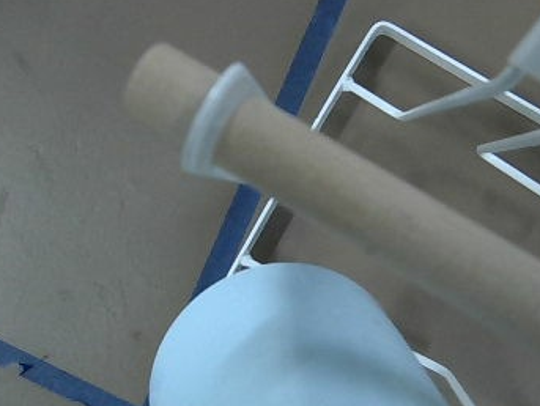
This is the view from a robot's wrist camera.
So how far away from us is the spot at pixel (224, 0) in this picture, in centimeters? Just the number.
29.6
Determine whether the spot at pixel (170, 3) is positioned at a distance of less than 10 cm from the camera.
No.
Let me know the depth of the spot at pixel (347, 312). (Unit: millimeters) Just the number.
180
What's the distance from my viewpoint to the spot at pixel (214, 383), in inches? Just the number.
6.5
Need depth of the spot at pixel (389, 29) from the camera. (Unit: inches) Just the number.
11.2
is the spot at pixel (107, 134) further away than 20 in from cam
No.
